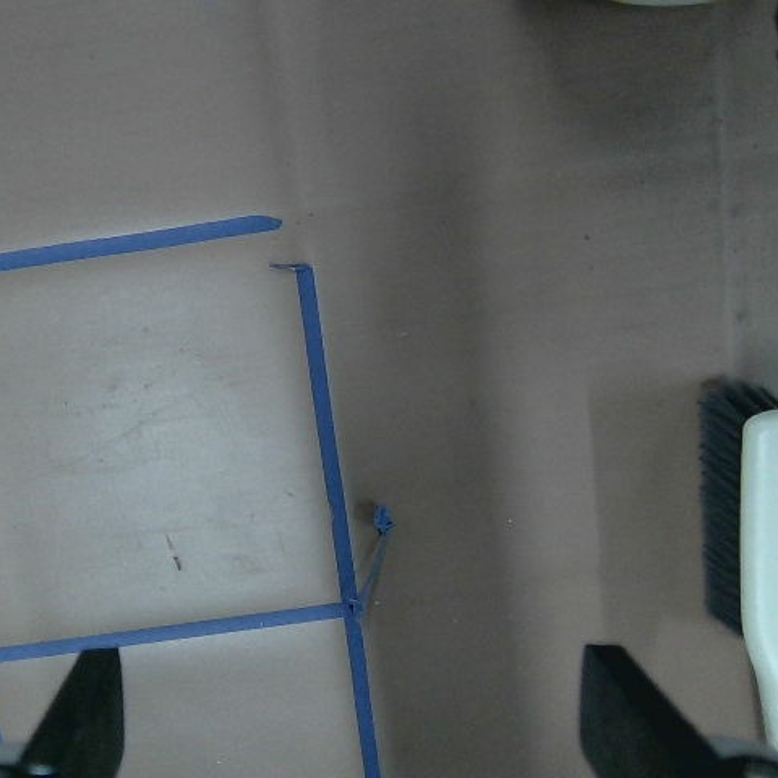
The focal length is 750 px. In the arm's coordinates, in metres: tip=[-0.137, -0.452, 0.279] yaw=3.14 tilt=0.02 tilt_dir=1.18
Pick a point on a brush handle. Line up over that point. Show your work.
Brush handle: at (775, 436)
Going straight down, the gripper lands at: (327, 425)
Offset right in the picture ≈ 0.229 m
Offset up in the picture ≈ -0.001 m
Picture right, in the arm's axes = (cos(yaw), sin(yaw)) = (cos(3.14), sin(3.14)) = (-1.000, 0.002)
Picture up, in the arm's axes = (-sin(yaw), cos(yaw)) = (-0.002, -1.000)
Move = offset right × picture right + offset up × picture up = 0.229 × (-1.000, 0.002) + (-0.001) × (-0.002, -1.000) = (-0.229, 0.001) m
New position = tip + move = (-0.137, -0.452) + (-0.229, 0.001) = (-0.366, -0.451) m
Distance to move = √((-0.229)² + 0.001²) = 0.229 m
Lined up to begin with (within 0.02 m)? 0.229 ≥ 0.02, so no
